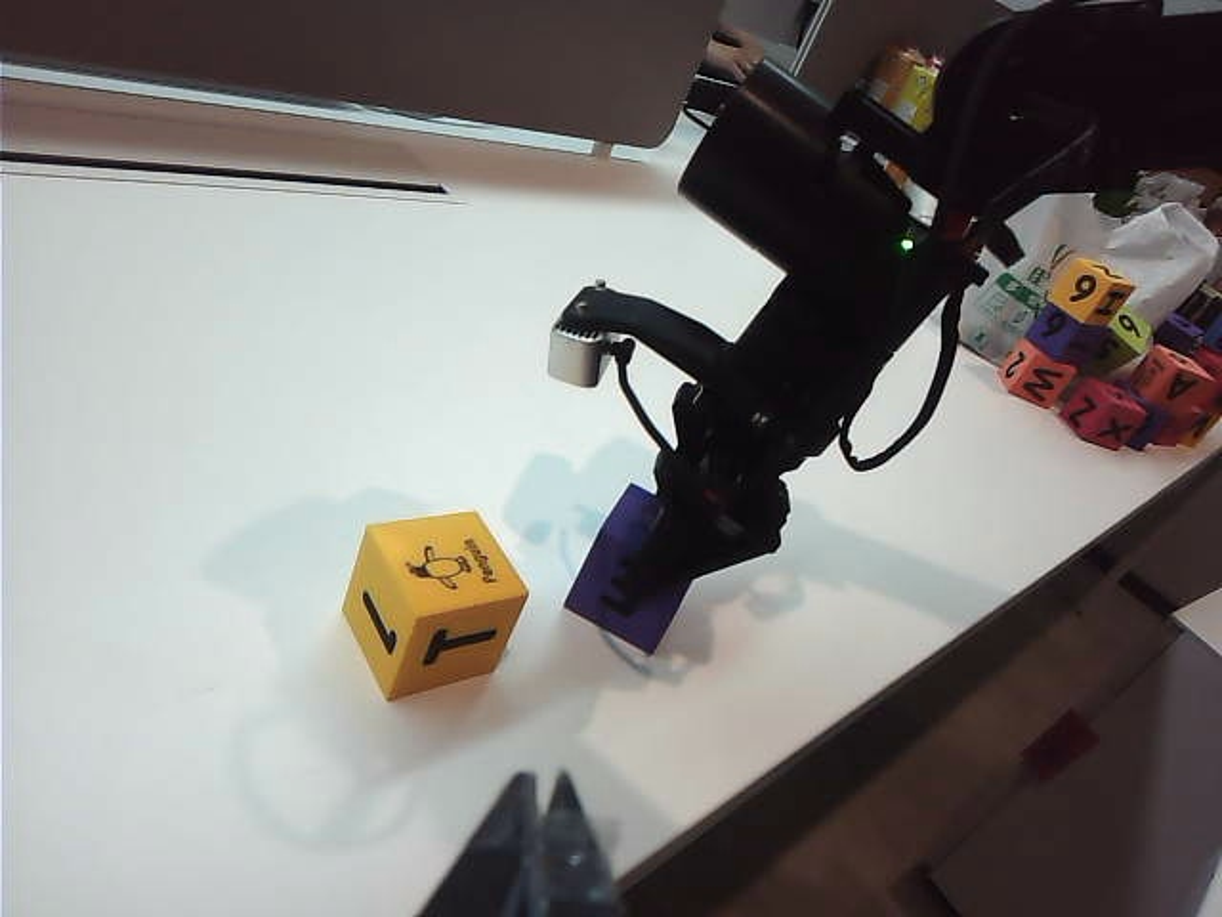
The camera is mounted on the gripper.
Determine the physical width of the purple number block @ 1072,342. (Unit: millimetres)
around 47 mm

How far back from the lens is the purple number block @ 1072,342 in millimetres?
around 934 mm

